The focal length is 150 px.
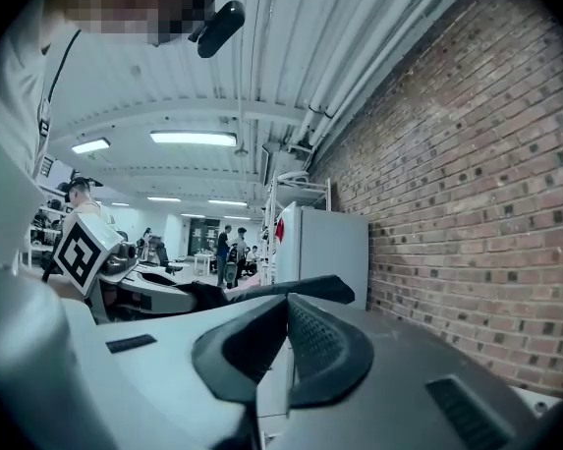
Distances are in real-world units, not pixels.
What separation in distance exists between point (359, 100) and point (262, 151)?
1511mm

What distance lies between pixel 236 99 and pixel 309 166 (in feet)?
4.896

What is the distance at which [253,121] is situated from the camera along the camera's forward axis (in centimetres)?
181.2

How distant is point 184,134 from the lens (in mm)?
1470

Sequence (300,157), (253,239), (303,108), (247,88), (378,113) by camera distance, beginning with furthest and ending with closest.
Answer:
1. (253,239)
2. (300,157)
3. (303,108)
4. (247,88)
5. (378,113)

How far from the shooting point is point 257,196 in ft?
14.254

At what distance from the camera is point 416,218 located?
24.74 inches

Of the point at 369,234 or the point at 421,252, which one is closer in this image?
the point at 421,252

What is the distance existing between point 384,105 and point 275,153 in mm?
1590

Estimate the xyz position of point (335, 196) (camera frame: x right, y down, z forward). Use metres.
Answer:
(0.588, -0.316, 1.535)

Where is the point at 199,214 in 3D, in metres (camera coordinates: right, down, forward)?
(-2.609, -0.320, 4.427)

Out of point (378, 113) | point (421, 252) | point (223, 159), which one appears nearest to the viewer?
point (421, 252)

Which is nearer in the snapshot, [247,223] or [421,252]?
[421,252]

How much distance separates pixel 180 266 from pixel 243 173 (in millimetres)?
2944

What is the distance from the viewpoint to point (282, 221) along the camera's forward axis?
1031 millimetres

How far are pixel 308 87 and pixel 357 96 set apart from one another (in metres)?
0.566

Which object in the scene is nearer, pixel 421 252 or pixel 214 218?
pixel 421 252

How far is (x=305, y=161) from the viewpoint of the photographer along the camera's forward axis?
2110 millimetres

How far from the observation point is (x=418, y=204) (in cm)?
61.5

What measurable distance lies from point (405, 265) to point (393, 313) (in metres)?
0.311

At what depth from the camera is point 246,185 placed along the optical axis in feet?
12.231

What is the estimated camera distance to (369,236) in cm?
99.4

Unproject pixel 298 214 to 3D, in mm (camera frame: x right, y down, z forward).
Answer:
(94, -58, 830)
